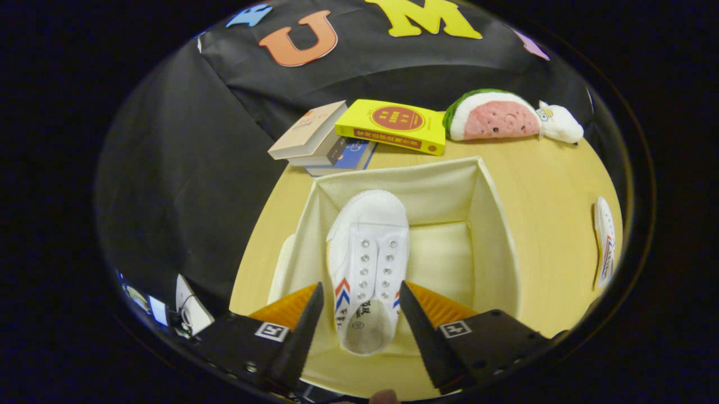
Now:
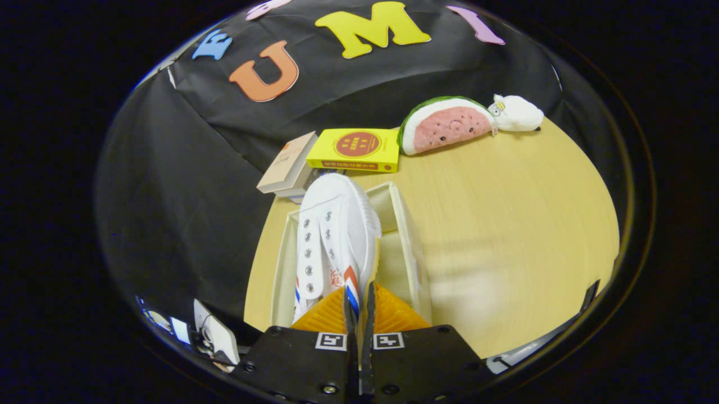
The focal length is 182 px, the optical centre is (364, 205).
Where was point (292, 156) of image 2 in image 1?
[316, 121]
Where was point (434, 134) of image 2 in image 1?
[488, 123]
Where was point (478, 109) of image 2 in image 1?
[530, 109]
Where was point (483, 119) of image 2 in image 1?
[534, 120]
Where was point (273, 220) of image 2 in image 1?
[281, 192]
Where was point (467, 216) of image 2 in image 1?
[517, 217]
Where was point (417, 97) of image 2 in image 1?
[461, 88]
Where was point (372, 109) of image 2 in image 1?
[412, 88]
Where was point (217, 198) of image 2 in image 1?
[220, 164]
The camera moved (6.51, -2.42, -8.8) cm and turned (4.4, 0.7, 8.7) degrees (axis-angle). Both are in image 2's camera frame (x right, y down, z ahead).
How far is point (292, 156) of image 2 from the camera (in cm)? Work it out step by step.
Same point in image 1: (316, 121)
Lens distortion: too large to triangulate
Depth ≈ 55.7 cm
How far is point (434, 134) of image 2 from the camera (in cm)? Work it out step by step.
Same point in image 1: (488, 123)
Lens distortion: too large to triangulate
Depth ≈ 41.4 cm
